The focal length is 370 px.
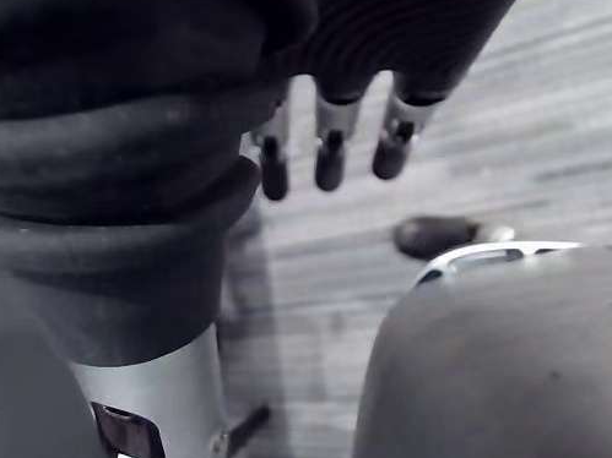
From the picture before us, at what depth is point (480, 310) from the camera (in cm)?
9.8

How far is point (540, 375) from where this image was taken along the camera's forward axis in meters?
0.075

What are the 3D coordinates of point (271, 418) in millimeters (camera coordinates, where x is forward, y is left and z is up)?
(617, 57, -319)

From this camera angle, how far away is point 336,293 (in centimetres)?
57.2

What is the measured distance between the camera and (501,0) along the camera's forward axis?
8.1cm

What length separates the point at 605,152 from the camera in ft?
1.472

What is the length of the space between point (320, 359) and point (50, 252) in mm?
562

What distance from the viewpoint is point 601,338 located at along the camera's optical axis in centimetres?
11.3

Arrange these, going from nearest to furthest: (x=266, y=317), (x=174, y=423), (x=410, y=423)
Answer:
(x=410, y=423), (x=174, y=423), (x=266, y=317)

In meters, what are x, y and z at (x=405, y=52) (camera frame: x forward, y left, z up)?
(0.086, -0.023, 0.041)

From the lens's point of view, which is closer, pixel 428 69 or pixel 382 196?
pixel 428 69

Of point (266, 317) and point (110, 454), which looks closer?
point (110, 454)

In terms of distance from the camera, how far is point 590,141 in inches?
17.84

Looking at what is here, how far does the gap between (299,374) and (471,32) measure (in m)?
0.585

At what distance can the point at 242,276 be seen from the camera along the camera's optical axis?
63.0 cm

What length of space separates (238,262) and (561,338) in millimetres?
571

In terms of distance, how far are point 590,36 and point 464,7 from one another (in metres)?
0.521

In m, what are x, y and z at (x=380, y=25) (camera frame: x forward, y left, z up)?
(0.070, -0.014, 0.038)

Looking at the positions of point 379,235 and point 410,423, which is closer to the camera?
point 410,423

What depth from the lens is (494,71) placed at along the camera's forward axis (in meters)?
0.486

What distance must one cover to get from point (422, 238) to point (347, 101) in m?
0.424

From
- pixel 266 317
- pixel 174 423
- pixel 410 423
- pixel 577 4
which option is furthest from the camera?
pixel 266 317
